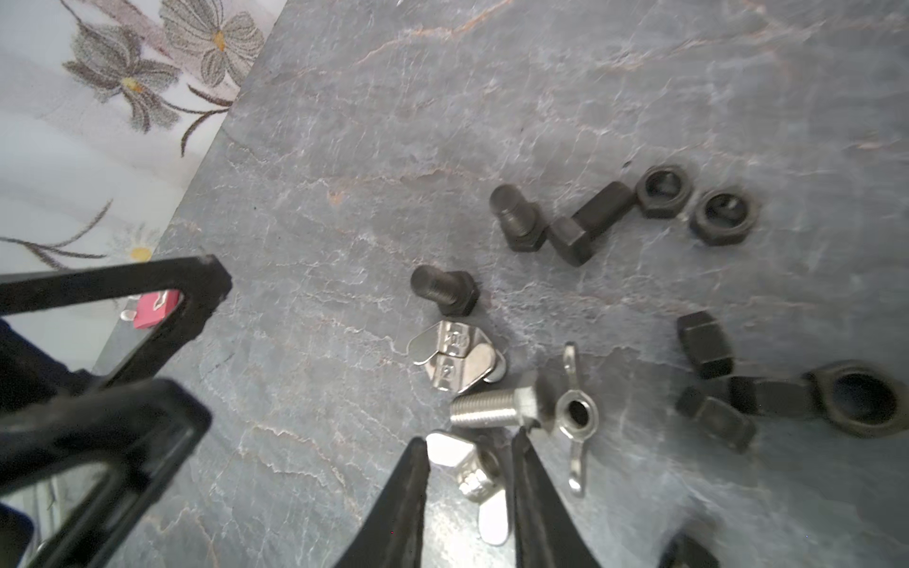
The silver wing nut near x=475, y=474 relative to the end effector axis, up/down, as seen from the wrist camera? About 5.7cm down.
if the hand moves 1cm straight ahead, does it still fall short of the silver wing nut near x=475, y=474
(Y/N) Y.
How far laterally do the gripper fingers have to travel to be aligned with the silver wing nut near x=475, y=474? Close to 0.6cm to the right.
